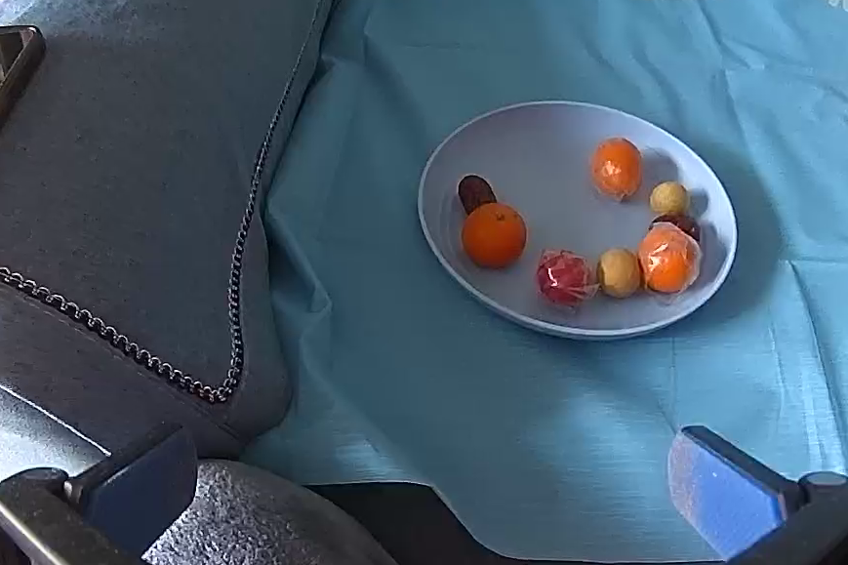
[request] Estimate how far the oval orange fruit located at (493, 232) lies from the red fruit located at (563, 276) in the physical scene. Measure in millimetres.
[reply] 49mm
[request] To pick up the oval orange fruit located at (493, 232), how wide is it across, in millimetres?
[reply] 38mm
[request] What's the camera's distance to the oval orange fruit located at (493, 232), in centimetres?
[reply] 42.1cm
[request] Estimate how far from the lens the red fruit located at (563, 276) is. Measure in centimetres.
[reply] 40.2cm
